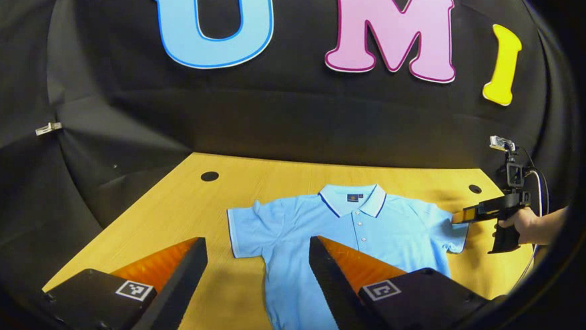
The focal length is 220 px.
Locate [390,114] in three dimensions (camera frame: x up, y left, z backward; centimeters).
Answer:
(13.2, -24.3, -47.4)

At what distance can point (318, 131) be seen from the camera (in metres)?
0.532

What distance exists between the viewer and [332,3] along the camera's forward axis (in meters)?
0.321

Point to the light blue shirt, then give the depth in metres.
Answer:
(353, 234), 0.392 metres

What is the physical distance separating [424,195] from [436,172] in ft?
0.486

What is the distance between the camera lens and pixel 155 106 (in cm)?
48.7

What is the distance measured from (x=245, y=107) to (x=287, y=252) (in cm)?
37.6

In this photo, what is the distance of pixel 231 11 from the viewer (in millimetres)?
330

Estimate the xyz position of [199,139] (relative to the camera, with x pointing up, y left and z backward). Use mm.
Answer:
(82, 270, -575)

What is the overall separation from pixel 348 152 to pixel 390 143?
0.119 metres

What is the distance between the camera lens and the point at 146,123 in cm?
52.8

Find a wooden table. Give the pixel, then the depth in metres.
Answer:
[233,300], 0.248 metres

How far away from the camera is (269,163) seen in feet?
1.996

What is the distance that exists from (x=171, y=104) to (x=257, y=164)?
31.0cm

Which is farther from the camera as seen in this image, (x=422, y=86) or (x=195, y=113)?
(x=195, y=113)

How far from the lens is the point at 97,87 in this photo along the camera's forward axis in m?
0.417

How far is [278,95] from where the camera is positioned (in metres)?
0.462

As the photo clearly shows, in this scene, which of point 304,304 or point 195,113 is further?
point 195,113

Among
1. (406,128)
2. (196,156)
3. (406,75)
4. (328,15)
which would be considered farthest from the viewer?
(196,156)
